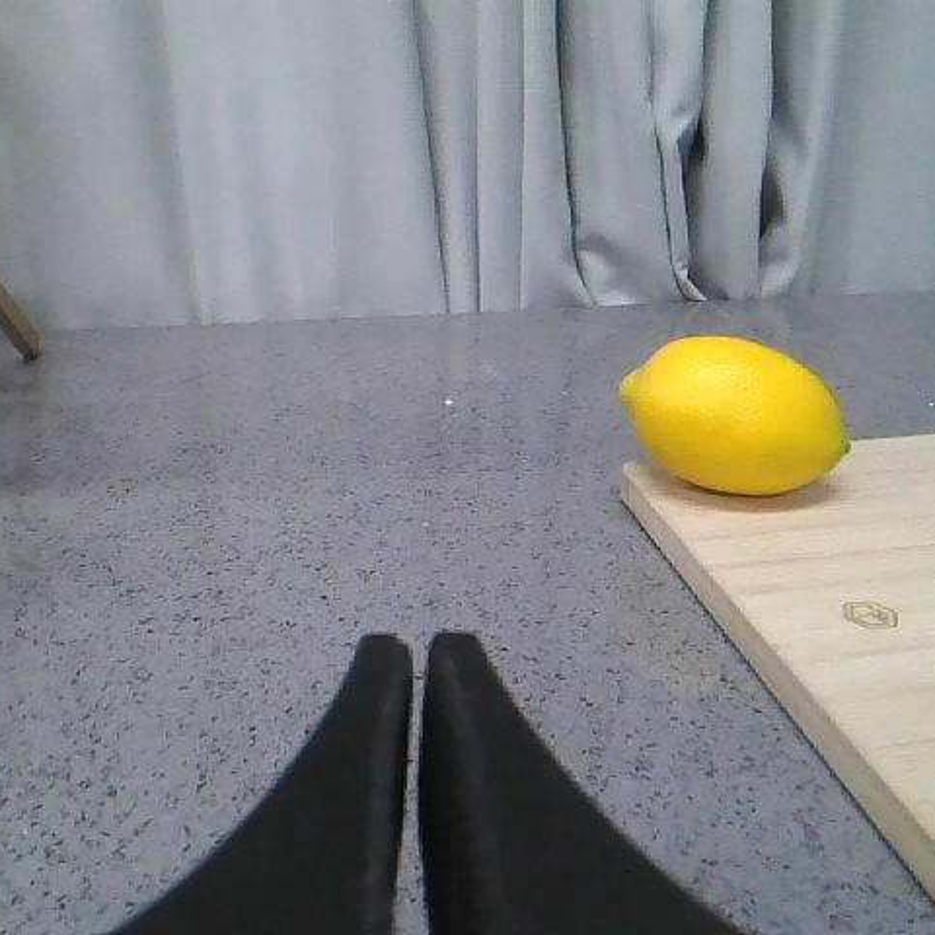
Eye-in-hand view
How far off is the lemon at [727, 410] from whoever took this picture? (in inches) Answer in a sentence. From the lens, the lemon at [727, 410] is about 14.9 inches away.
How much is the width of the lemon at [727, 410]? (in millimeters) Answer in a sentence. The physical width of the lemon at [727, 410] comes out to 82 millimeters.
